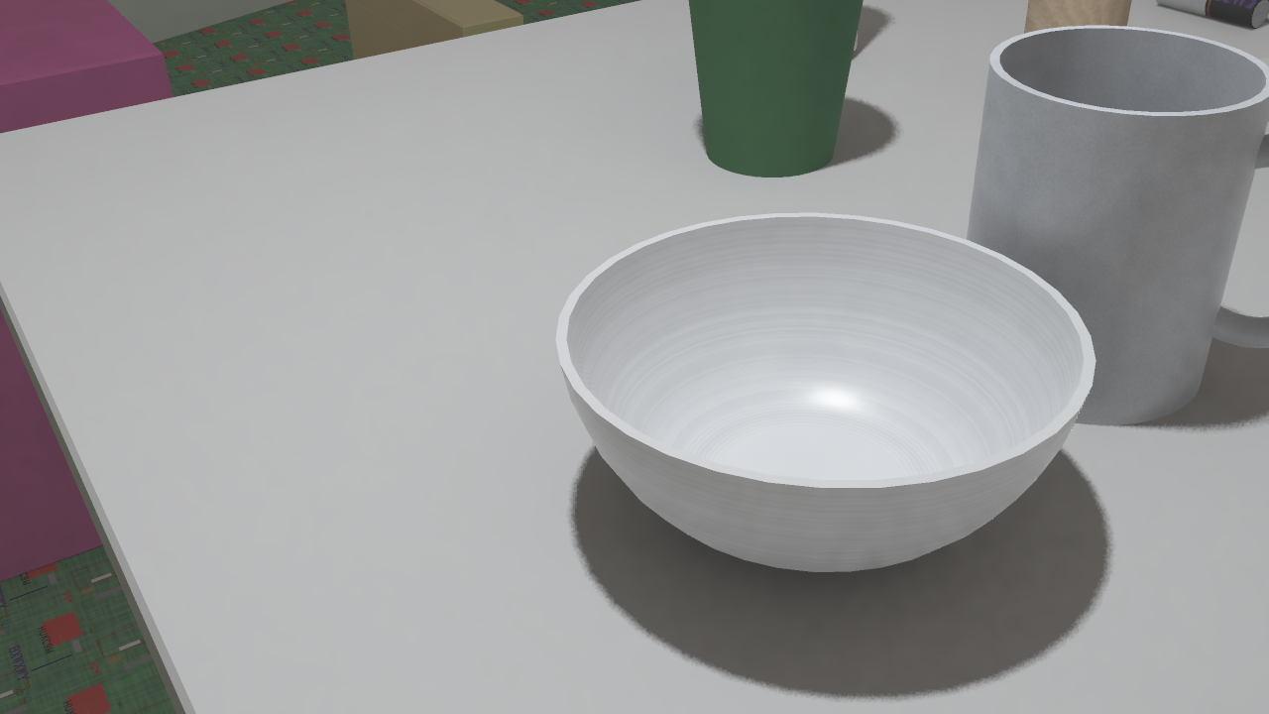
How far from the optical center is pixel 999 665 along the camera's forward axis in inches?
12.51

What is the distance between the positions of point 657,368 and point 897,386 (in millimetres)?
77

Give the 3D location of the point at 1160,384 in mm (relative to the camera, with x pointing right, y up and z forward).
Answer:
(167, -9, 400)

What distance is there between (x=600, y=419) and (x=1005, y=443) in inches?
4.91

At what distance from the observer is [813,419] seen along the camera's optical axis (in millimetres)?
403

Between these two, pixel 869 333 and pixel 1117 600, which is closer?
pixel 1117 600

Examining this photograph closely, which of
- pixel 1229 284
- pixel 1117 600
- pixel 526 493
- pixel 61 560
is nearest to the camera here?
pixel 1117 600

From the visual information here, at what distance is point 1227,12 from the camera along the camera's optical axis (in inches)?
29.36

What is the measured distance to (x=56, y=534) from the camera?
1.78 metres

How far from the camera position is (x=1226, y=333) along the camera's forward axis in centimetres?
40.4

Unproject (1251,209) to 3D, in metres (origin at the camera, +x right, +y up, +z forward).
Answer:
(0.264, 0.063, 0.537)

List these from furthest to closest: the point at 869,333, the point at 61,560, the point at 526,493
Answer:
1. the point at 61,560
2. the point at 869,333
3. the point at 526,493

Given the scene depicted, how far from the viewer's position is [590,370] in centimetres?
36.7

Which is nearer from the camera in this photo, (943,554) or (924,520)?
(924,520)

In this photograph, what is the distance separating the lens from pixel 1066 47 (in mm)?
420

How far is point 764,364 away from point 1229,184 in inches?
5.85

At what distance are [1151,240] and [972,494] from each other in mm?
123

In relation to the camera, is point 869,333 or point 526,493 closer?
point 526,493

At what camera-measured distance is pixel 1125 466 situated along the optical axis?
387 mm

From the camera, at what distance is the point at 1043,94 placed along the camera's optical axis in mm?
366

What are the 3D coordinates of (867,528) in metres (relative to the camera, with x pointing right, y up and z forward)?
(0.055, -0.040, 0.297)

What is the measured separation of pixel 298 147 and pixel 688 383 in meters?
0.31
